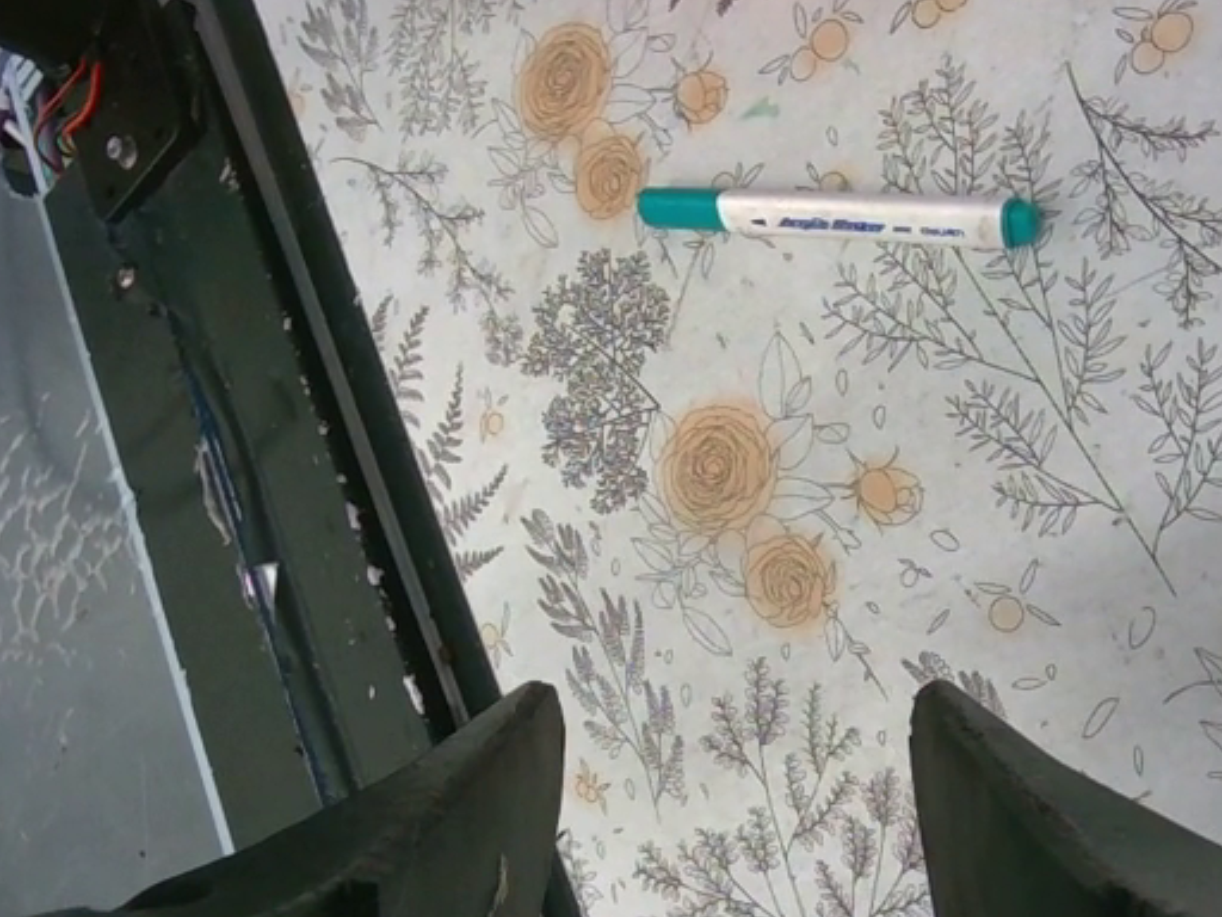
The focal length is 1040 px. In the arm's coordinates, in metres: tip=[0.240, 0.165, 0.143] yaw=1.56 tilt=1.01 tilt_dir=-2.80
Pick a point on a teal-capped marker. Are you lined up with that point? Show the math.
Teal-capped marker: pixel (958, 220)
Where the gripper would land if lowered vertically: (1000, 667)
Error right in the image: about -0.004 m
Error up in the image: about 0.116 m
Image right, in the arm's axes = (cos(yaw), sin(yaw)) = (cos(1.56), sin(1.56)) = (0.011, 1.000)
Image up, in the arm's axes = (-sin(yaw), cos(yaw)) = (-1.000, 0.011)
Move = error right * image right + error up * image up = -0.004 * (0.011, 1.000) + 0.116 * (-1.000, 0.011) = (-0.116, -0.003) m
Goal = tip + move = (0.240, 0.165) + (-0.116, -0.003) = (0.124, 0.162) m
Distance to move = sqrt((-0.116)^2 + (-0.003)^2) = 0.116 m
Lined up (within 0.02 m)? 0.116 >= 0.02, so no
